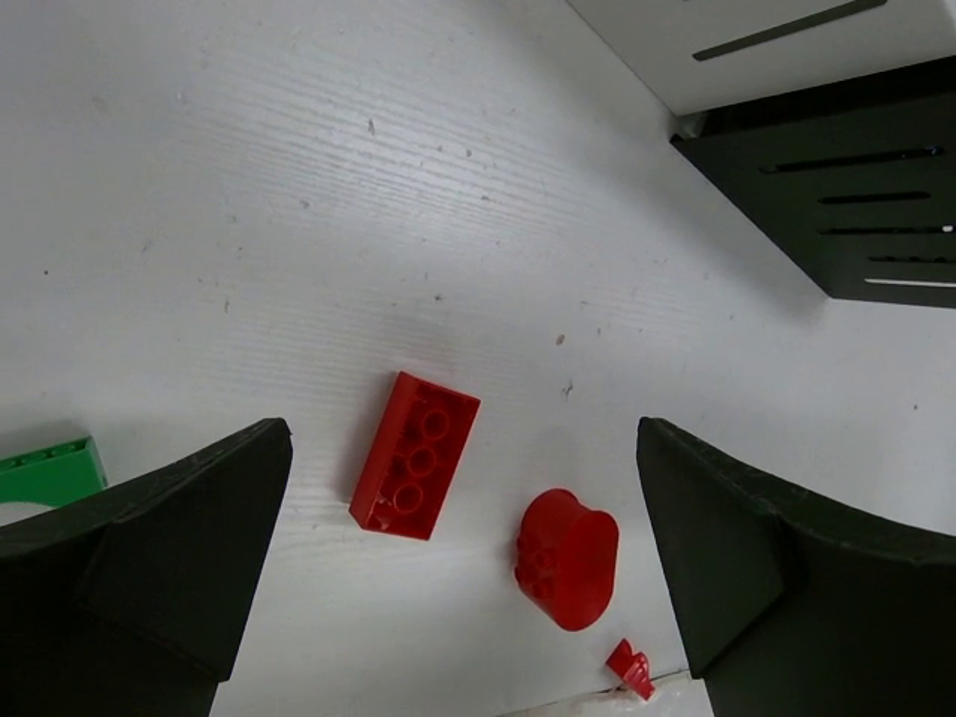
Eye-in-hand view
Input: Placing a thin print of this photo face down on a lightbox and looking down through the paper, which side would the green lego near (x=54, y=477) appear on: right or left?
Output: right
Input: If this image were shown on a transparent display and viewed from its back, is the red lego near (x=426, y=421) to the right or left of the green lego near (x=54, y=477)?
Output: left
